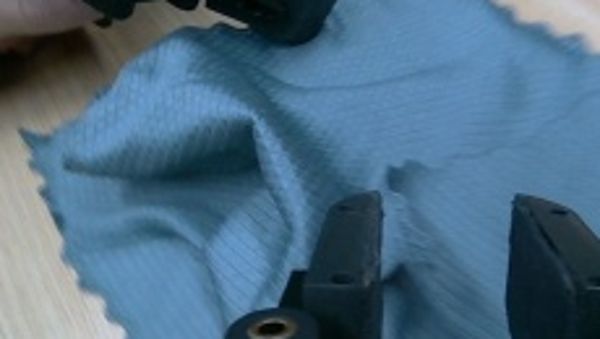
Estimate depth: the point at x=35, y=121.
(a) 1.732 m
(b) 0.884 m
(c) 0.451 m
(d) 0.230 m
d
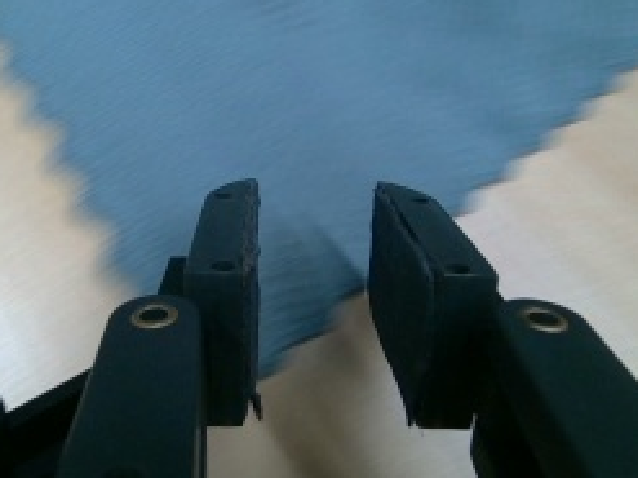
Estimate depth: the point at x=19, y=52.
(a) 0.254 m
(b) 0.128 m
b
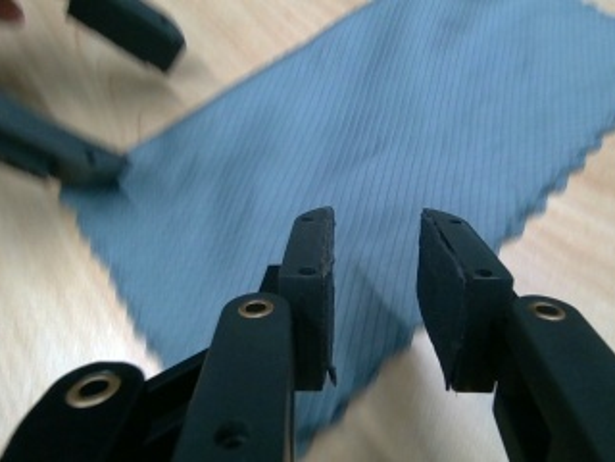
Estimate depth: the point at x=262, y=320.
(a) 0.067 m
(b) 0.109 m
a
